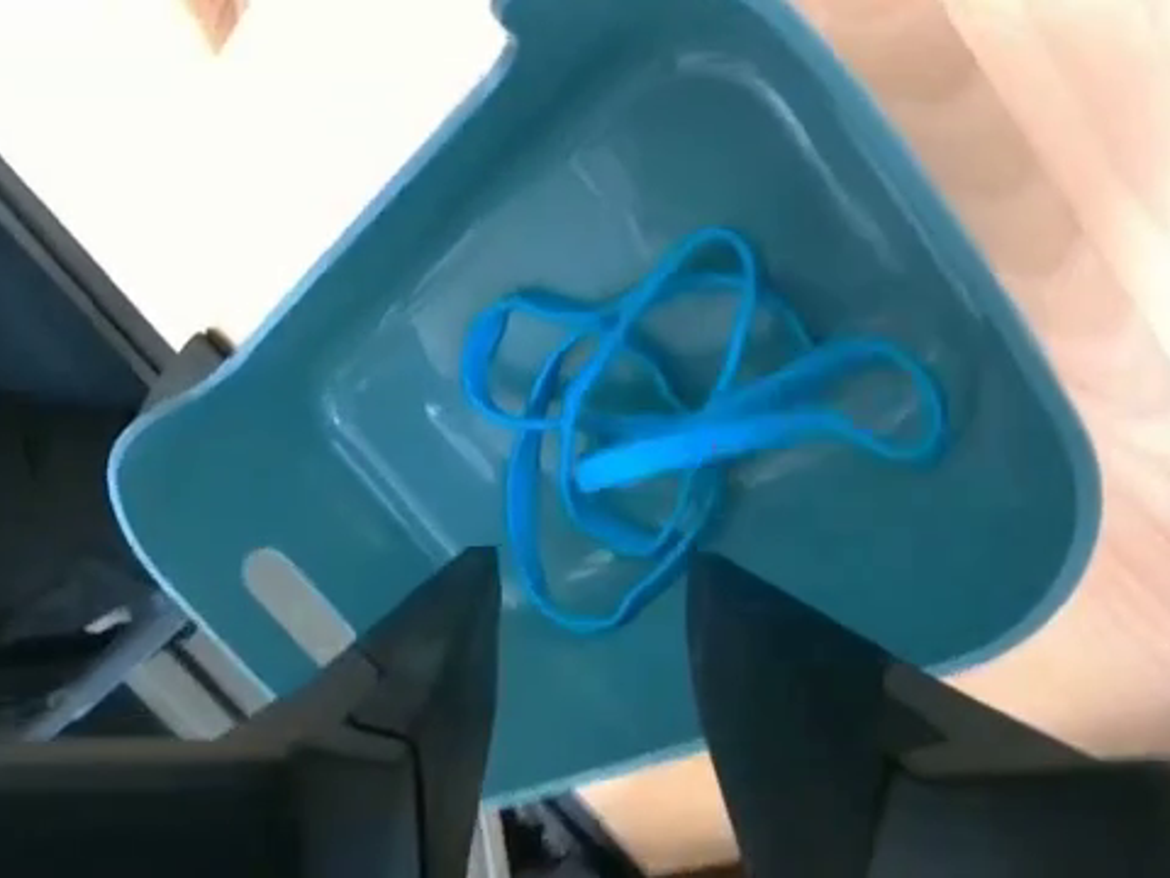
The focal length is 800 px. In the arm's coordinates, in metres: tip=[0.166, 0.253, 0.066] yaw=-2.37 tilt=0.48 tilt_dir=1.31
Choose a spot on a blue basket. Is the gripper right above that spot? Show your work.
Blue basket: pixel (671, 118)
Going straight down, the gripper lands at: (692, 405)
Error right in the picture ≈ -0.014 m
Error up in the picture ≈ 0.046 m
Picture right, in the arm's axes = (cos(yaw), sin(yaw)) = (cos(-2.37), sin(-2.37)) = (-0.717, -0.697)
Picture up, in the arm's axes = (-sin(yaw), cos(yaw)) = (0.697, -0.717)
Move = error right × picture right + error up × picture up = -0.014 × (-0.717, -0.697) + 0.046 × (0.697, -0.717) = (0.042, -0.023) m
New position = tip + move = (0.166, 0.253) + (0.042, -0.023) = (0.208, 0.230) m
Distance to move = √(0.042² + (-0.023)²) = 0.048 m
Lined up (within 0.02 m)? 0.048 ≥ 0.02, so no
